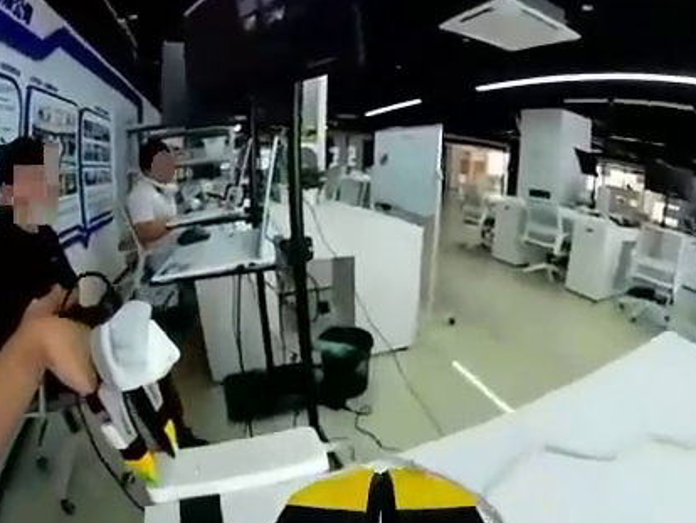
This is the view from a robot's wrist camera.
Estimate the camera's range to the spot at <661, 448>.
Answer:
30.7 centimetres.
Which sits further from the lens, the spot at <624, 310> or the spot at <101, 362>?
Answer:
The spot at <624, 310>.
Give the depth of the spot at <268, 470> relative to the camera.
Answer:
34.2 centimetres.
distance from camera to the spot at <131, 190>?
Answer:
187.0 centimetres.
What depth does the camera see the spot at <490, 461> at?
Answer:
35.7 centimetres.
